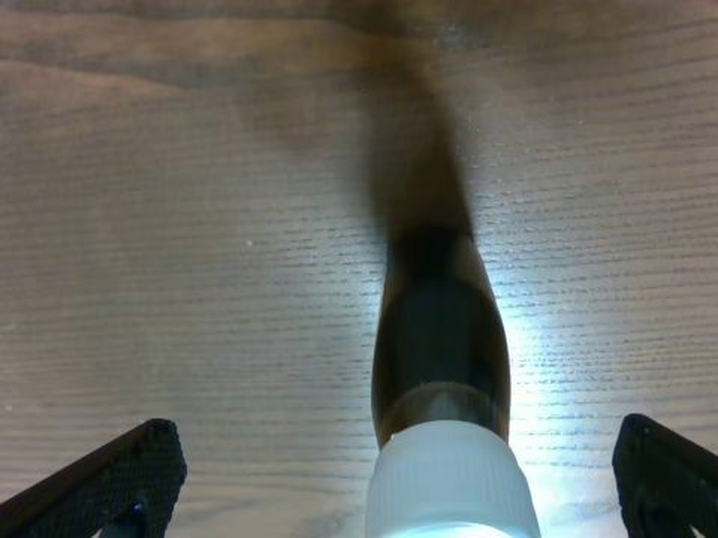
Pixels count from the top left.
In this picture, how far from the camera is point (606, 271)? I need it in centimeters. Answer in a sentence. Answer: Point (606, 271) sits 17.1 centimetres from the camera.
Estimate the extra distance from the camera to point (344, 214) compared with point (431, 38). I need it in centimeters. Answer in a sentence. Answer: Relative to the camera, point (344, 214) is deeper than point (431, 38) by 2.5 centimetres.
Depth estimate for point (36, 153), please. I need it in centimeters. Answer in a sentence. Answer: The camera is separated from point (36, 153) by 17.5 centimetres.
